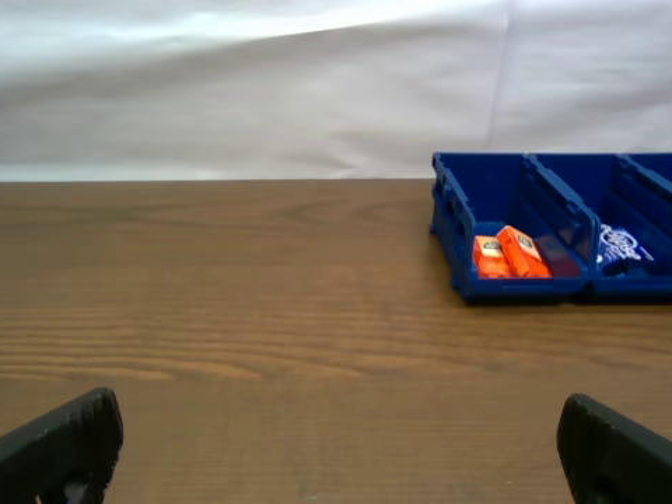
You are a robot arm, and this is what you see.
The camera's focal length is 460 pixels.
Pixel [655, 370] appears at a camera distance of 328 mm.
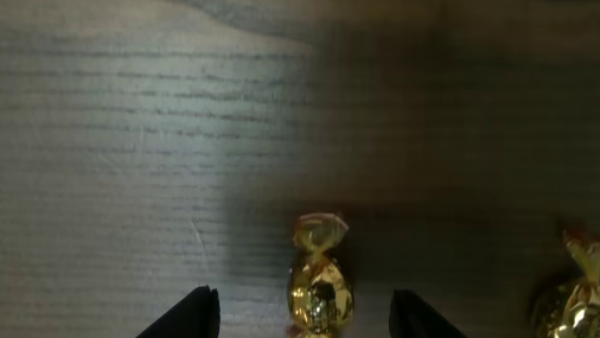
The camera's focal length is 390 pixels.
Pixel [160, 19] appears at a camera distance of 115 mm.
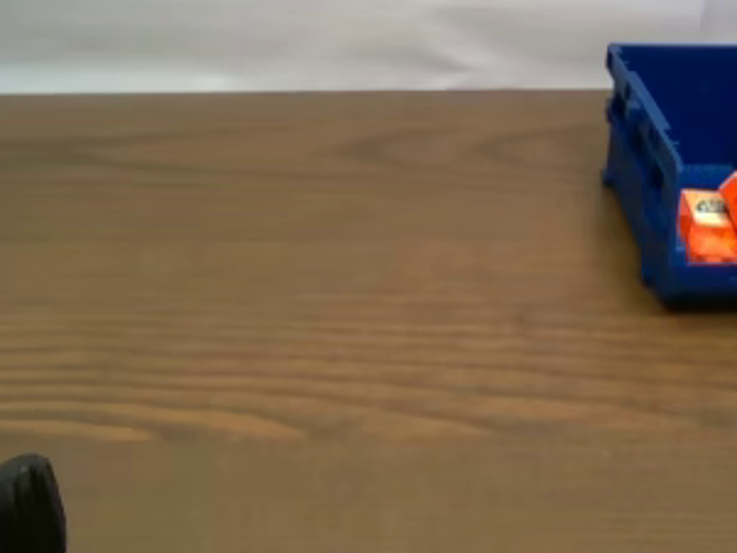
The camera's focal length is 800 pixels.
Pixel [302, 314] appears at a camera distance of 391 mm.
